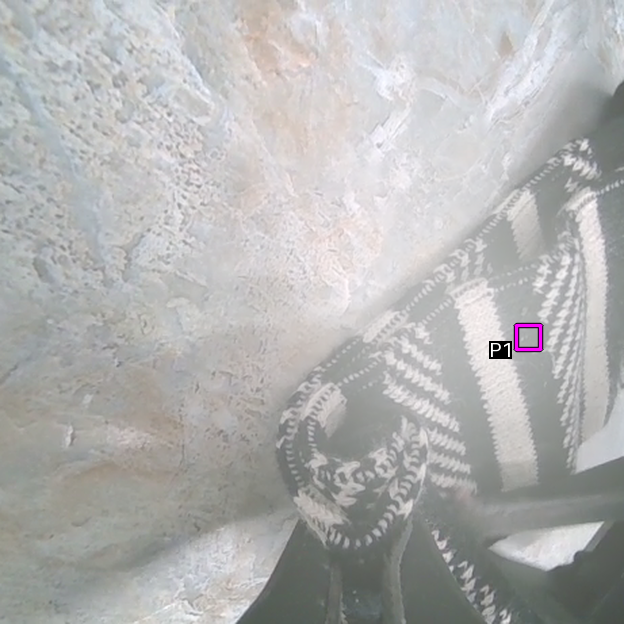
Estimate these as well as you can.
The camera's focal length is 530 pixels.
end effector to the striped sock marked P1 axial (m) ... 0.03
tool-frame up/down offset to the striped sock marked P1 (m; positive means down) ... -0.02
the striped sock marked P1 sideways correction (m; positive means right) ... 0.04
